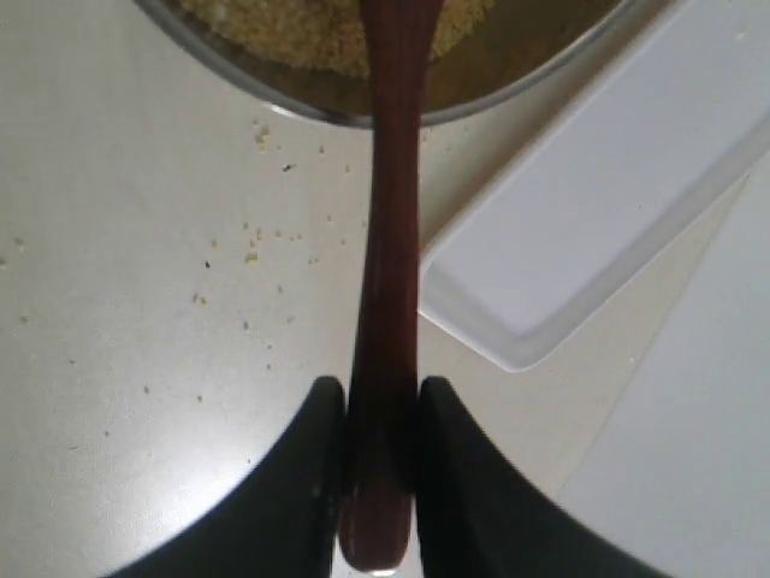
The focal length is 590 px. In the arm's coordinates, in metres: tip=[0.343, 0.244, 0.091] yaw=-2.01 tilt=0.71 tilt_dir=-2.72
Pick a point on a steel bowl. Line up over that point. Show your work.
Steel bowl: pixel (525, 39)
Where the gripper would land: (204, 172)
Gap right in the image ≈ 0.059 m
Gap up in the image ≈ 0.052 m
Image right, in the arm's axes = (cos(yaw), sin(yaw)) = (cos(-2.01), sin(-2.01)) = (-0.425, -0.905)
Image up, in the arm's axes = (-sin(yaw), cos(yaw)) = (0.905, -0.425)
Move = gap right · image right + gap up · image up = 0.059 · (-0.425, -0.905) + 0.052 · (0.905, -0.425) = (0.022, -0.075) m
Target = tip + move = (0.343, 0.244) + (0.022, -0.075) = (0.365, 0.169) m
Distance to move = √(0.022² + (-0.075)²) = 0.078 m
Already lined up (within 0.02 m)? 0.078 ≥ 0.02, so no
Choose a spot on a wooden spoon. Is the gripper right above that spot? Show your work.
Wooden spoon: pixel (378, 472)
Where the gripper would land: (204, 172)
Gap right in the image ≈ -0.008 m (as if seen from straight overhead; perspective puts the point's pixel right of the landing spot)
Gap up in the image ≈ 0.007 m (as if seen from straight overhead; perspective puts the point's pixel below the landing spot)
Image right, in the arm's axes = (cos(yaw), sin(yaw)) = (cos(-2.01), sin(-2.01)) = (-0.425, -0.905)
Image up, in the arm's axes = (-sin(yaw), cos(yaw)) = (0.905, -0.425)
Move = gap right · image right + gap up · image up = -0.008 · (-0.425, -0.905) + 0.007 · (0.905, -0.425) = (0.010, 0.004) m
Target = tip + move = (0.343, 0.244) + (0.010, 0.004) = (0.353, 0.248) m
Distance to move = √(0.010² + 0.004²) = 0.011 m
Lined up (within 0.02 m)? 0.011 < 0.02, so yes
